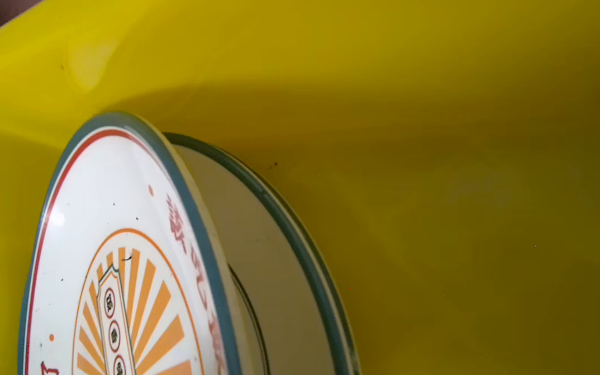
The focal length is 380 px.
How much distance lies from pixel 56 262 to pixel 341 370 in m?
0.146

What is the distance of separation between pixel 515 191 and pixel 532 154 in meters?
0.010

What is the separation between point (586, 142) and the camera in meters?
0.120

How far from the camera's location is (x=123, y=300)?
0.440 ft

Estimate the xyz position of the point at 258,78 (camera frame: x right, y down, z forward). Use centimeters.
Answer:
(-1.2, -2.7, 10.3)

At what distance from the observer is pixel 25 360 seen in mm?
166

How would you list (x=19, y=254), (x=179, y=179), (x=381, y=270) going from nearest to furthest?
(x=179, y=179) → (x=381, y=270) → (x=19, y=254)

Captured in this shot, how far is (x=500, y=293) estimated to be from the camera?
123 mm

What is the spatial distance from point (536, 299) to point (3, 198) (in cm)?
23.8

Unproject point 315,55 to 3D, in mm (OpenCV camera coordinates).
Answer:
(2, -28, 94)

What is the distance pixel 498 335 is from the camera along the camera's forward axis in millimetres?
122

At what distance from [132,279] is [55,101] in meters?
0.076

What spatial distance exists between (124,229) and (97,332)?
5.1cm

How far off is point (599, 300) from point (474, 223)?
32mm

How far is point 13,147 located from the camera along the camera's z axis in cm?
18.4

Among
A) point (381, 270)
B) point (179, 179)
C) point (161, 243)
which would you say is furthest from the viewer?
point (381, 270)

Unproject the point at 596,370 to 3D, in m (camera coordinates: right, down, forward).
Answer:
(0.072, 0.044, 0.113)

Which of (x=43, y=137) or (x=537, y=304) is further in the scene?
(x=43, y=137)

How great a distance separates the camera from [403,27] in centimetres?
8.4

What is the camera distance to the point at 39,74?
0.378ft

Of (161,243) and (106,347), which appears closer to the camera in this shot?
(161,243)

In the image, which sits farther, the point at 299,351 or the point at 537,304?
the point at 537,304

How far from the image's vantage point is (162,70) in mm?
103
